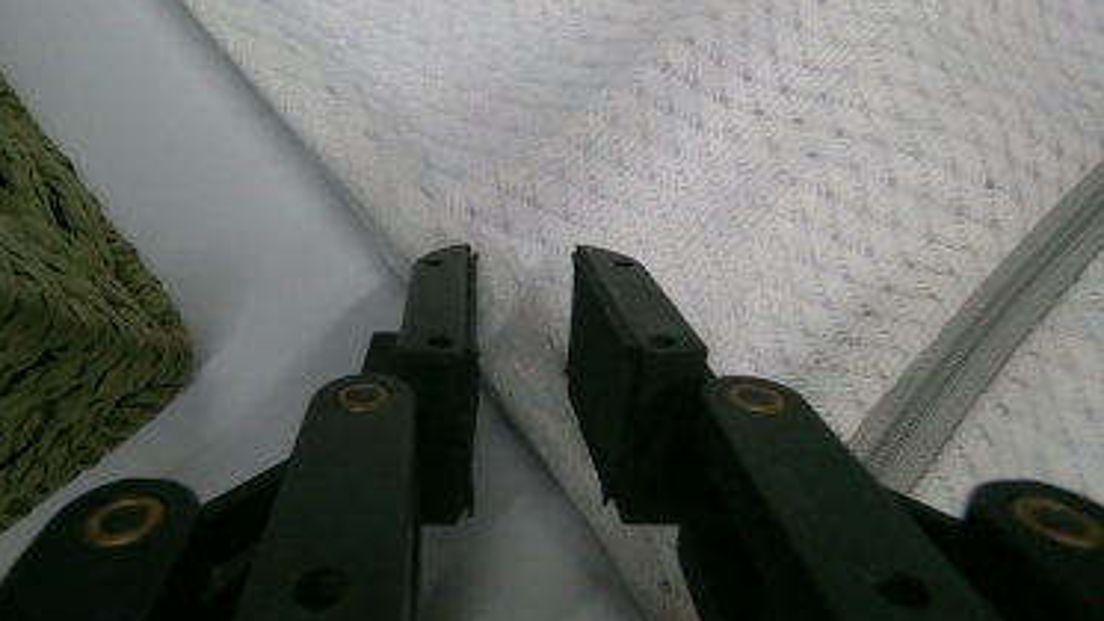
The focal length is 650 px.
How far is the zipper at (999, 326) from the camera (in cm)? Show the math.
Actual size ≈ 1.1 cm
Endpoints: (967, 302), (1019, 342)
Size in pixels = √((1019 - 967)² + (342 - 302)²) = 66 px
Depth = focal length × actual size / size in pixels = 650 × 1.1 / 66 = 10.8 cm
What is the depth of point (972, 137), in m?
0.128
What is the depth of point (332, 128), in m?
0.119
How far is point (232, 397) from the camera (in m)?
0.107
